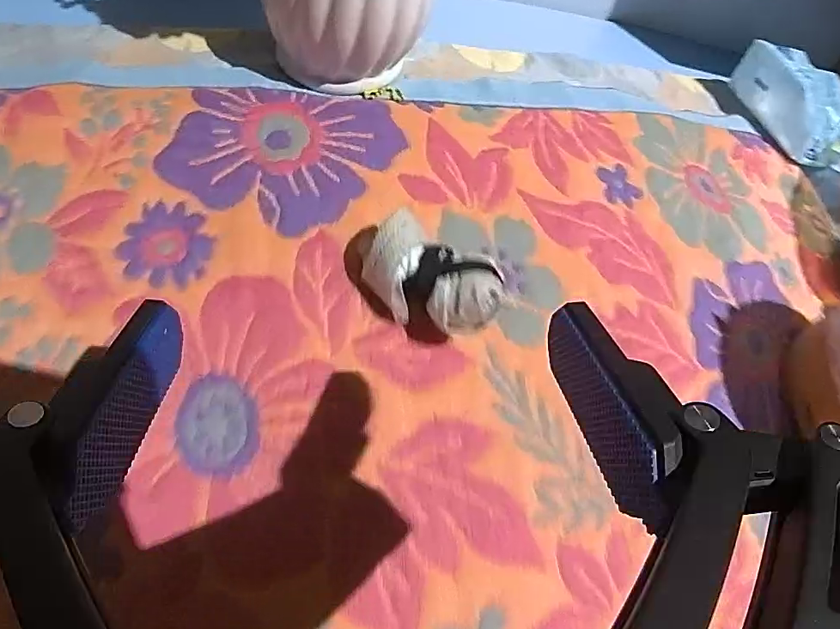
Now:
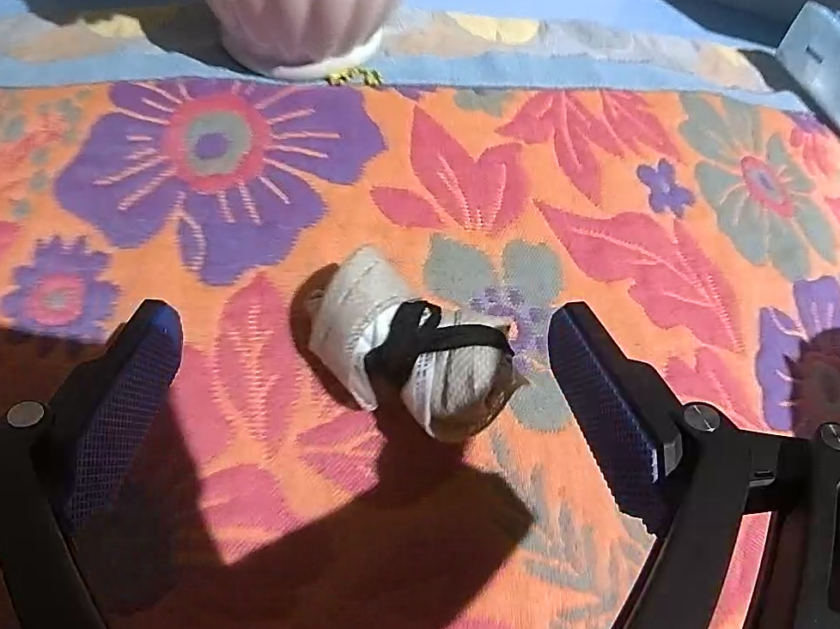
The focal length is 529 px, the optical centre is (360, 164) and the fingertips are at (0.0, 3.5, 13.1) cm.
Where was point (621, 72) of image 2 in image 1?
[589, 96]
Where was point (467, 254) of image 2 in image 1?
[468, 223]
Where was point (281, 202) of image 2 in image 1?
[333, 181]
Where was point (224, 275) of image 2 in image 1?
[295, 230]
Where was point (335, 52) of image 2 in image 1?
[369, 74]
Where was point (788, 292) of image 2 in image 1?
[720, 268]
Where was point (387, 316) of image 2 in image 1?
[417, 253]
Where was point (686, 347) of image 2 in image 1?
[630, 298]
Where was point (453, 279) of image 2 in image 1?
[458, 239]
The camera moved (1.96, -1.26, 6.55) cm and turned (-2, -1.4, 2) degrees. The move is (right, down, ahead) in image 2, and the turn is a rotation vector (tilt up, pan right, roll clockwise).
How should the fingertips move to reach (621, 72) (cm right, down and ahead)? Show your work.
Same point in image 1: (589, 96)
Lens distortion: too large to triangulate
Estimated depth ≈ 23.8 cm
Right of the camera ≈ 13.0 cm
Down from the camera ≈ -4.6 cm
Offset = (right, down, depth) − fingertips = (13.0, -4.6, 23.8) − (0.0, 3.5, 13.1) = (13.0, -8.1, 10.7) cm
If I closed now, would that point be between the fingertips? no
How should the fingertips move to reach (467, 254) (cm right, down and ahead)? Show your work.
Same point in image 1: (468, 223)
Lens distortion: small
Corrected for the turn = (468, 223) rotated by (2, 1.4, -2) degrees = (483, 201)
Parallax in y = 201 − 254 = -53 px
Pixels from centre = 201 − 164 = 37 px
Depth = (focal length × move down − pixels from centre × move ahead) ÷ parallax = (529 × (-1.26) − 37 × 6.55) ÷ (-53) = (-666.54 − 242.35) ÷ (-53) = -908.89 ÷ (-53) = 17.1 cm
Right of the camera = (x − centre x) × depth ÷ focal length = (467 − 360) × 17.1 ÷ 529 = 3.5 cm
Down from the camera = (y − centre y) × depth ÷ focal length = (254 − 164) × 17.1 ÷ 529 = 2.9 cm
Offset = (right, down, depth) − fingertips = (3.5, 2.9, 17.1) − (0.0, 3.5, 13.1) = (3.5, -0.6, 4.0) cm
If I closed now, would that point be between the fingertips? no
